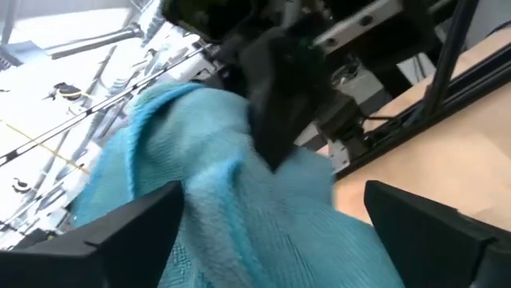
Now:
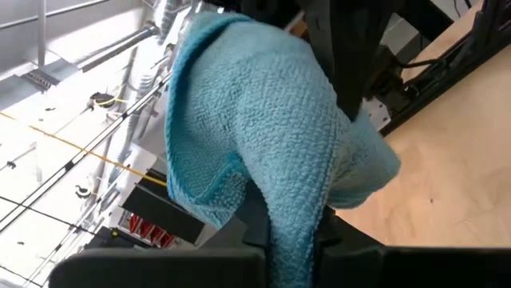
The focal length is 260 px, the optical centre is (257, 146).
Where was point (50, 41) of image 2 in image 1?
[21, 20]
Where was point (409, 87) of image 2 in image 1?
[369, 137]
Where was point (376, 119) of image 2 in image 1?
[336, 161]
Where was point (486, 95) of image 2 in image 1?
[428, 156]
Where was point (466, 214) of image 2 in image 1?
hidden
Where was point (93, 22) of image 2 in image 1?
[74, 12]
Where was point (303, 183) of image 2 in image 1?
moved
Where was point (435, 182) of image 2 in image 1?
hidden
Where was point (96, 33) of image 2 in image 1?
[75, 22]
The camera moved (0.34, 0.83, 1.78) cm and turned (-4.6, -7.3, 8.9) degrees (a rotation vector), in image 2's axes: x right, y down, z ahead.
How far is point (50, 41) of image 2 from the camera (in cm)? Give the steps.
Same point in image 1: (21, 20)
Lens distortion: small
Corrected for the turn = (21, 20) rotated by (4.6, 7.3, -8.9) degrees = (52, 42)
Shift in x = 52 - 50 = 2 px, too small to triangulate
Estimated depth ~ 289.0 cm
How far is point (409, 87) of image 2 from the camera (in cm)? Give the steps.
Same point in image 1: (369, 137)
Lens distortion: small
Corrected for the turn = (369, 137) rotated by (4.6, 7.3, -8.9) degrees = (407, 93)
Shift in y = 93 - 87 = 6 px, too small to triangulate
Estimated depth ~ 47.9 cm
